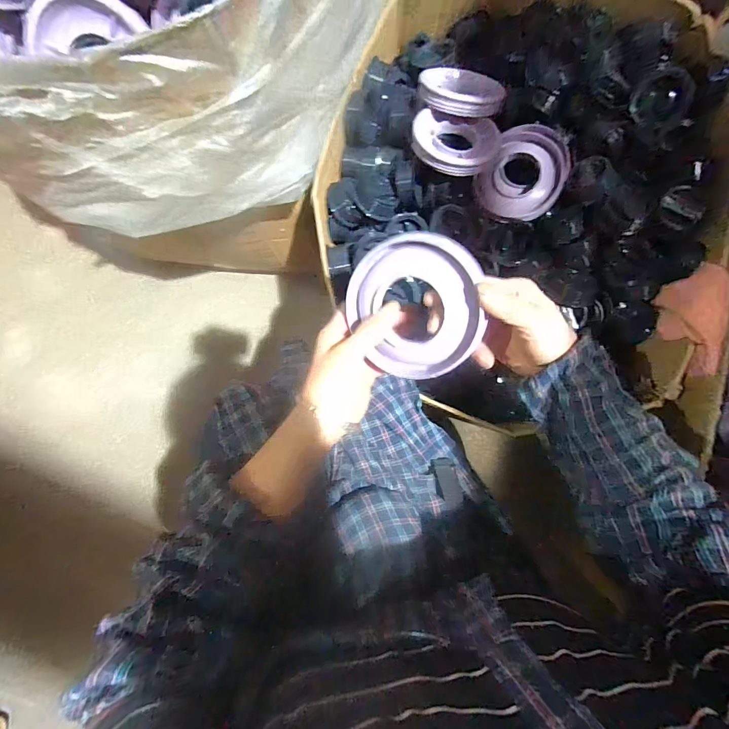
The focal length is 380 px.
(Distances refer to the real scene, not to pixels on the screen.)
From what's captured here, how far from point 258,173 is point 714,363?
2.029 feet

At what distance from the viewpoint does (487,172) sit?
22.67 inches

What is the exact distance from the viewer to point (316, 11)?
0.37 m

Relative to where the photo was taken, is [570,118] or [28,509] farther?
[28,509]

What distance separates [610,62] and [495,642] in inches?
29.81

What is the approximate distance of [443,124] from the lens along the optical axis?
1.792 feet

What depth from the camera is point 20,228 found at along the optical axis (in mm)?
862

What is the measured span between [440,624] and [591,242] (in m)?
0.57

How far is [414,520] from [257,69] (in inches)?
18.33

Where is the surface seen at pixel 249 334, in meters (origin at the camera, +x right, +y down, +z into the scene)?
(-0.263, -0.068, 0.857)

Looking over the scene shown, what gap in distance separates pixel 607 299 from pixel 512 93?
14.10 inches

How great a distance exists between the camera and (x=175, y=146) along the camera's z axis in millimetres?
384

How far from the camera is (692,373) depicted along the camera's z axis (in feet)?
1.63

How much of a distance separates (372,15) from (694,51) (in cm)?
45.7

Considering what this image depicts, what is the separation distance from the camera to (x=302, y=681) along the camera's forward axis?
0.24 meters

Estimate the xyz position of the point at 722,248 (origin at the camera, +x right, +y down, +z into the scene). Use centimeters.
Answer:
(48.4, -15.7, 50.8)

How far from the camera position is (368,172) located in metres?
0.58

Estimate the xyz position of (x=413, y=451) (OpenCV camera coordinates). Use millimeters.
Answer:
(57, 102, 439)

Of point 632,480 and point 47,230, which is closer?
point 632,480

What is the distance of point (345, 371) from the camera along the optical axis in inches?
13.70

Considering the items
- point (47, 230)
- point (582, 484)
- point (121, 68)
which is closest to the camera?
point (121, 68)

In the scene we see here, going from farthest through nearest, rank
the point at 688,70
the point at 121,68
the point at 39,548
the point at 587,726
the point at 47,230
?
the point at 39,548 → the point at 47,230 → the point at 688,70 → the point at 121,68 → the point at 587,726

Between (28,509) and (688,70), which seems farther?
(28,509)
